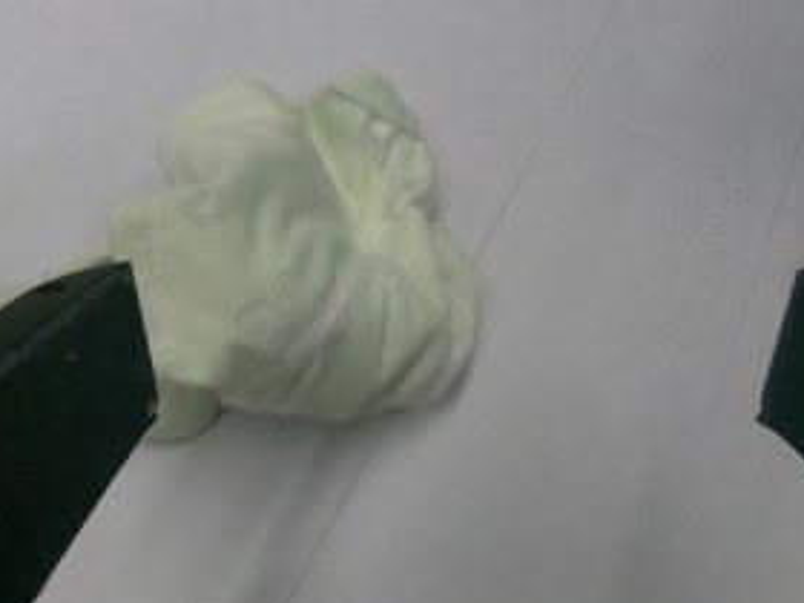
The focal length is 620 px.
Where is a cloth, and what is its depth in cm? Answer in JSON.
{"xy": [302, 271], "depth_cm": 13.7}
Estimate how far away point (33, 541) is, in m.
0.065
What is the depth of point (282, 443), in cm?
18.1
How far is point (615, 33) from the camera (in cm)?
25.5
